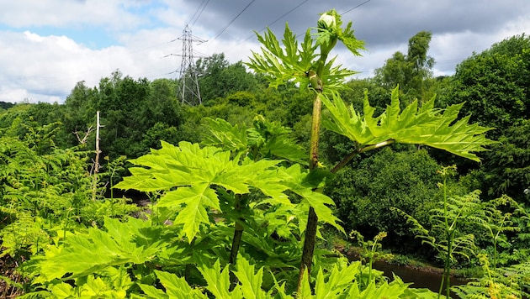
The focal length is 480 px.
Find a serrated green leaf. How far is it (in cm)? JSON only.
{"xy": [408, 126], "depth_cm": 215.2}
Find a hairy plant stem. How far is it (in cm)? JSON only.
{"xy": [312, 213], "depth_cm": 221.2}
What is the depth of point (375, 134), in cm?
218.6
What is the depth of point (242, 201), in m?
2.372
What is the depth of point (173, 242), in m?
2.414
